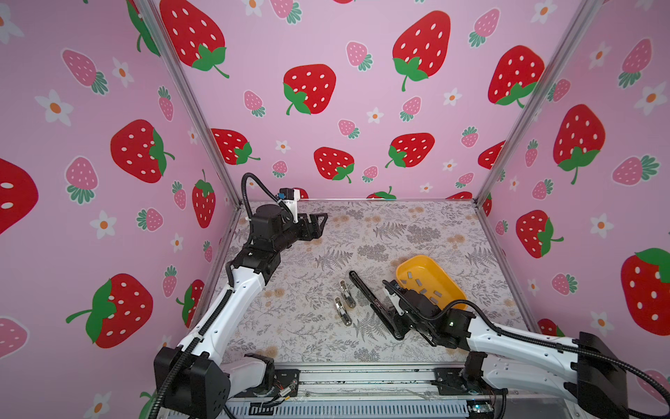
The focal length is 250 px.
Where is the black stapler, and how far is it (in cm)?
(376, 306), 88.2 cm
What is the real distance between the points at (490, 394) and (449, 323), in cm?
34.7
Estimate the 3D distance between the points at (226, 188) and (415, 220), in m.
0.883
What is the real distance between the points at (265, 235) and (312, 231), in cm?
15.0
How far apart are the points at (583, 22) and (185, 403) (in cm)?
129.3
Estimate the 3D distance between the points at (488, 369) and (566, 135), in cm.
72.7
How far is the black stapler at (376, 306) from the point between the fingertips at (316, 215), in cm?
38.3
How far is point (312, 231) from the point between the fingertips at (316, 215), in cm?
9.2
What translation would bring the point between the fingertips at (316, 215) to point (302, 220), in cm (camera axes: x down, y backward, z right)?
1.6, 10.8, -2.4
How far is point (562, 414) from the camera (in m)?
0.709
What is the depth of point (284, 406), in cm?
71.9
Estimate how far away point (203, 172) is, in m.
0.997
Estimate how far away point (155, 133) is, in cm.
74.5
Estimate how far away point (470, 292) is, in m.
0.938
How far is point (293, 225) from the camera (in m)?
0.669
